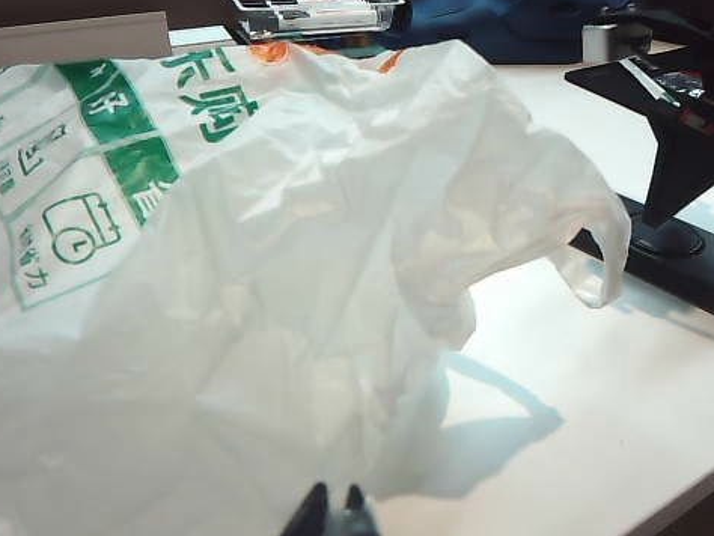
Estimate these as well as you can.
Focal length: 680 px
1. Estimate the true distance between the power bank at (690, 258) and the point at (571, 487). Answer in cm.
It comes to 21 cm.
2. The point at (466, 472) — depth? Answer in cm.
Maybe 33 cm.
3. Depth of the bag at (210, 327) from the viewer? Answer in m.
Somewhere near 0.22 m.
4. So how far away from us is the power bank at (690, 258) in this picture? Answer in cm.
45 cm or so.
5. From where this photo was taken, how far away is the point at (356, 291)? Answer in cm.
Maybe 27 cm.
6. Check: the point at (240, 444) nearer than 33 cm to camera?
yep
